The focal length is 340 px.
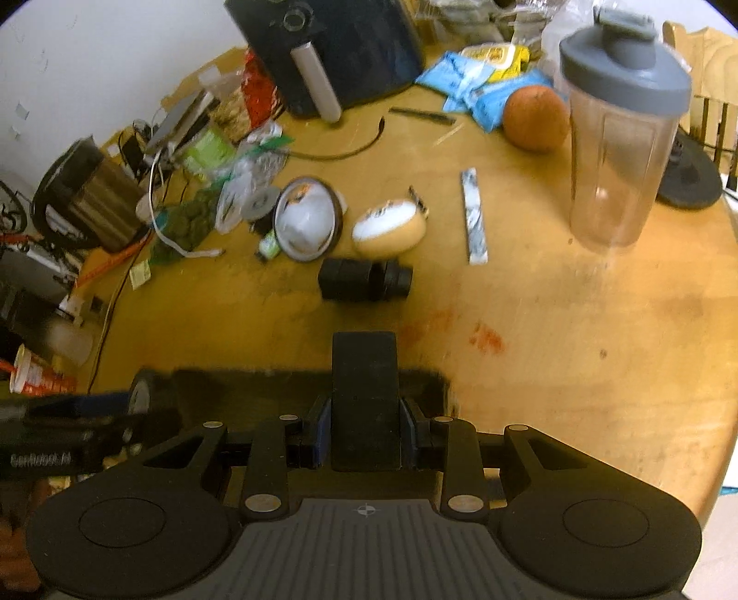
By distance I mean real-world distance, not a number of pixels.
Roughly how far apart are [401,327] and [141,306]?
17.23 inches

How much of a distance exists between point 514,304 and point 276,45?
494 millimetres

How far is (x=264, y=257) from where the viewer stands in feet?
1.25

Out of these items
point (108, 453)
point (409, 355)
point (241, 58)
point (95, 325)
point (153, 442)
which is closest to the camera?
point (108, 453)

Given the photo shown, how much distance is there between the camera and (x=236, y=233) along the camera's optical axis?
0.45 metres

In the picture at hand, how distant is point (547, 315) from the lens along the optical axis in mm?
248

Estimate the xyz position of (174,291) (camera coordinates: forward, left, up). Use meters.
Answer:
(0.452, 0.281, 0.043)

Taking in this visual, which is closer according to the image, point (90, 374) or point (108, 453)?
point (108, 453)

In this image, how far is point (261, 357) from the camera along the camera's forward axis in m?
0.33

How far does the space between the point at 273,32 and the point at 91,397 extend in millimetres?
518

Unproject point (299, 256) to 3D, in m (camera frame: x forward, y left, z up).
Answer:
(0.359, 0.070, 0.069)

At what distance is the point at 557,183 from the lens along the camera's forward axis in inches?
11.66

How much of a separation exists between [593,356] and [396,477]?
170 mm

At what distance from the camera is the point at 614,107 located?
12.7 centimetres

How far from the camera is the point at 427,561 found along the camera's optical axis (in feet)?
0.14

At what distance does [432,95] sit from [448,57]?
79 mm

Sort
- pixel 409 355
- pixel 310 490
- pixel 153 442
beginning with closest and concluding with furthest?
pixel 153 442, pixel 310 490, pixel 409 355

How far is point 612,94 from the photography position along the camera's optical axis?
121 mm

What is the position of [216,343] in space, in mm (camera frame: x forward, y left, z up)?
(369, 171, -26)

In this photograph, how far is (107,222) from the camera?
538mm

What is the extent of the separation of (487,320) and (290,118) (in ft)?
1.82

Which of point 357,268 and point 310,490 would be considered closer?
point 310,490
